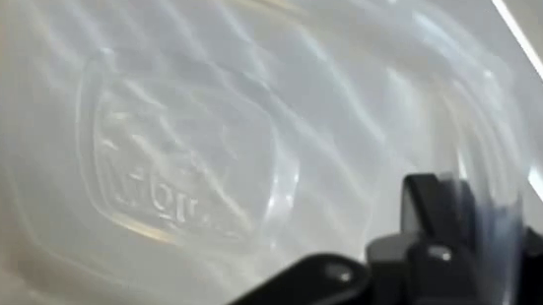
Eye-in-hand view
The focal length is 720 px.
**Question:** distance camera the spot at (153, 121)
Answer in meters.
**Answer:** 0.220 m

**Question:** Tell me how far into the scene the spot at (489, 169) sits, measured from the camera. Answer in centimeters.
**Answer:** 14.7 cm

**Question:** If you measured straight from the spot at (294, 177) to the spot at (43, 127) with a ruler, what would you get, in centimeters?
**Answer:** 7.8 cm

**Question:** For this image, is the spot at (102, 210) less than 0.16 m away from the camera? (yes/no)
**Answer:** no

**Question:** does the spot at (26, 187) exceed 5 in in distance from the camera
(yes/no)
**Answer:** yes

